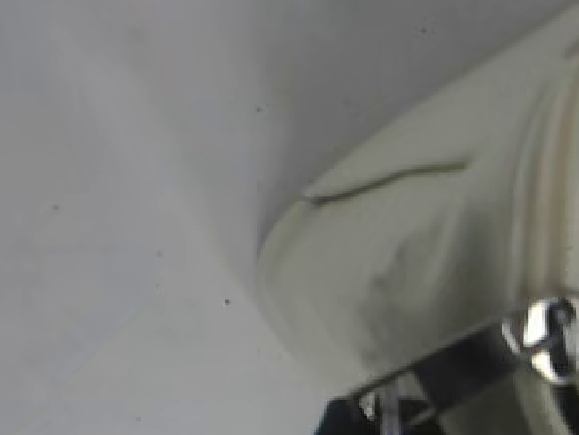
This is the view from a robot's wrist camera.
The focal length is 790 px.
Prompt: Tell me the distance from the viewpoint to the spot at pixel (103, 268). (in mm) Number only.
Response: 221

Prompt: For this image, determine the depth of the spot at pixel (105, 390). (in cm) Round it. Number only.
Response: 22

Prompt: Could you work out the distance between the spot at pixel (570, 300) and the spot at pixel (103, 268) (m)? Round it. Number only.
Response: 0.15

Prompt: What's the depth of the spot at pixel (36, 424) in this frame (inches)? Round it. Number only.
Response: 8

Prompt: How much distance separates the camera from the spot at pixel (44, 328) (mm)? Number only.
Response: 215

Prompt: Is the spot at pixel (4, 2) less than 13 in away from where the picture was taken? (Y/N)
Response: Y.

